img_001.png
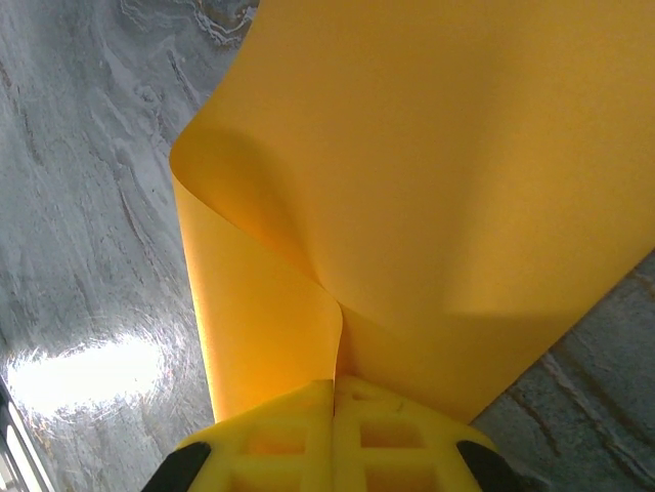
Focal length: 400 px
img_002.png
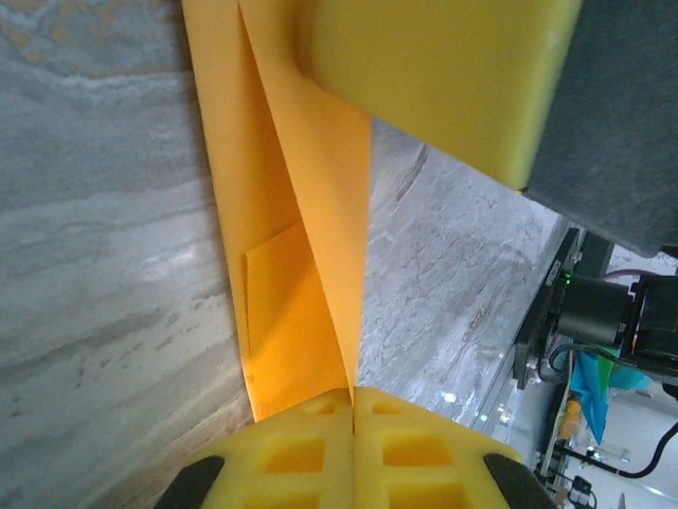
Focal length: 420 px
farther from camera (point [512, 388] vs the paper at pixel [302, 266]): point [512, 388]
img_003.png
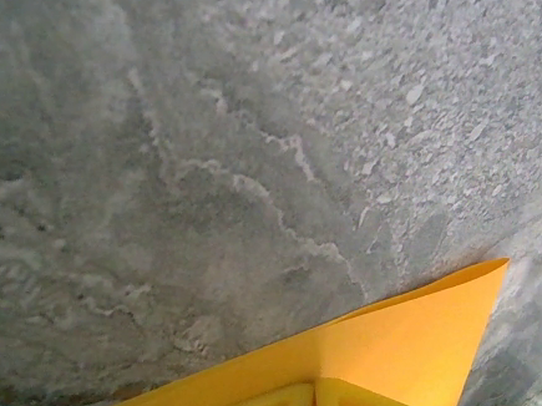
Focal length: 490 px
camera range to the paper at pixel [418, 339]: 10.6 cm
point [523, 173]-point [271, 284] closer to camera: point [271, 284]
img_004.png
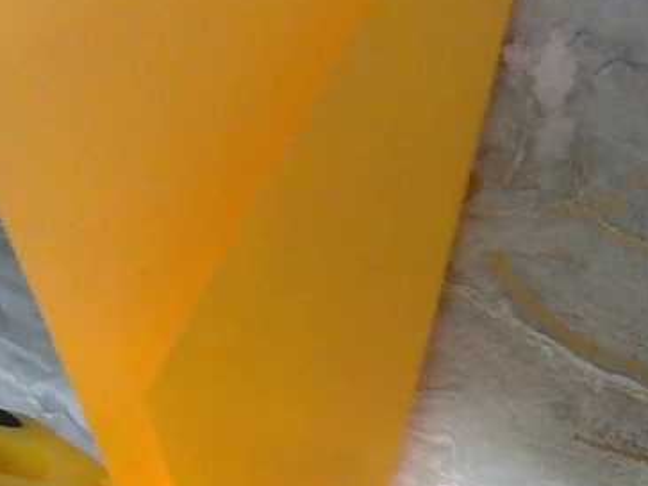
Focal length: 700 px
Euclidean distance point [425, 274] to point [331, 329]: 1.7 cm
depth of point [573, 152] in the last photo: 9.9 cm
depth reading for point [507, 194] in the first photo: 7.0 cm
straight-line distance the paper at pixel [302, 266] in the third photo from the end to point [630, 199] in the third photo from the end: 6.1 cm
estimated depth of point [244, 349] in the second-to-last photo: 7.5 cm
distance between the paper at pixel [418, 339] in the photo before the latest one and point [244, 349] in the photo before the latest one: 4.9 cm
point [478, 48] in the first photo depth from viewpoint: 7.0 cm
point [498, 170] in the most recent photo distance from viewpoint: 10.6 cm
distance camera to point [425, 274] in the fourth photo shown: 10.6 cm
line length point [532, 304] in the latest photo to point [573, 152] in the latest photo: 2.2 cm
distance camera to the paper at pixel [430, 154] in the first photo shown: 7.6 cm
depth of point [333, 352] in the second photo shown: 9.4 cm
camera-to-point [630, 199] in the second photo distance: 6.7 cm
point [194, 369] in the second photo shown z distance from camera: 7.7 cm
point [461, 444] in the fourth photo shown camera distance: 11.4 cm
